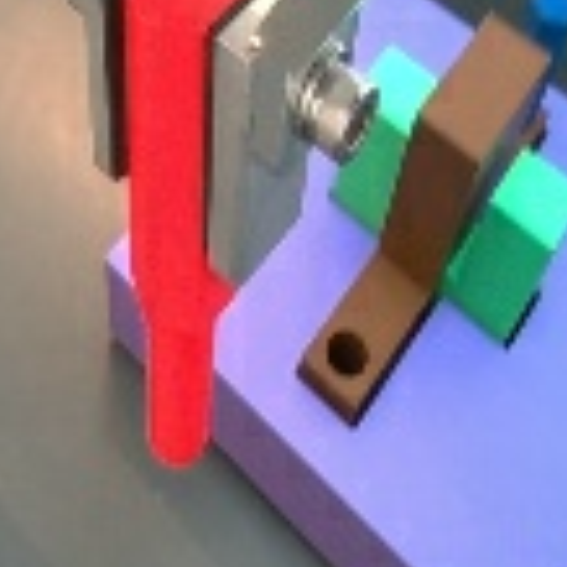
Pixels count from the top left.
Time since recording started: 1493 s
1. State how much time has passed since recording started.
1493 s
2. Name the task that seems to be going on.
Assembling or handling parts on a board
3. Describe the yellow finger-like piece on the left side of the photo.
The finger-like piece on the left is red, not yellow, and it is long with a rounded tip.
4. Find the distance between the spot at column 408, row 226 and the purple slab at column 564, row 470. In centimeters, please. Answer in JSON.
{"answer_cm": 10.4}
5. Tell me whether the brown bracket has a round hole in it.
Yes, there is a round hole near its lower end.
